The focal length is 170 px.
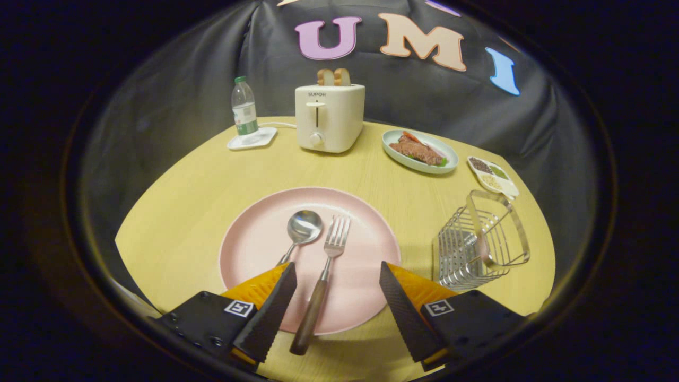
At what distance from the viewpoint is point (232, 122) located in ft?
2.223

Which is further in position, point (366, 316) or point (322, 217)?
point (322, 217)

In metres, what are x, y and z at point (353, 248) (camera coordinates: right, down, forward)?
(0.013, 0.074, 0.214)

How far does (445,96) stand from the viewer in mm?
448

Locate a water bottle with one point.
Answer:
[244, 109]

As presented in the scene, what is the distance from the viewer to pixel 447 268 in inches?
5.96

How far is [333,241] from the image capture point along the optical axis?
22.0cm

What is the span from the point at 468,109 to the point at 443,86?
13.9 cm

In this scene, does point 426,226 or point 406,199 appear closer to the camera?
point 426,226

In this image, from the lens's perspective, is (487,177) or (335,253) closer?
(335,253)

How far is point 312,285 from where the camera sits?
17.6 cm

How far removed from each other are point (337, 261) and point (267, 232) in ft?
0.349

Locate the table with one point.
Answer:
(174, 211)

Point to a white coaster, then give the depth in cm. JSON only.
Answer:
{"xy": [253, 139], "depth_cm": 42.5}

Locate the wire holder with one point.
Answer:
(480,244)

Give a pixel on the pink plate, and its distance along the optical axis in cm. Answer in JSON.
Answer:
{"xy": [249, 250], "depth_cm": 19.6}

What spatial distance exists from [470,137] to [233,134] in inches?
36.23

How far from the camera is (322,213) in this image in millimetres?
253

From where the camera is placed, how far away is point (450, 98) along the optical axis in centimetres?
44.7

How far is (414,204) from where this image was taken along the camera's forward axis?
0.926 feet

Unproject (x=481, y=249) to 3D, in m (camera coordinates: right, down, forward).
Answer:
(0.116, 0.049, 0.104)

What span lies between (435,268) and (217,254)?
12.17 inches

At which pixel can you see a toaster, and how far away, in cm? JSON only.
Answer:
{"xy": [329, 119], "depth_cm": 31.2}
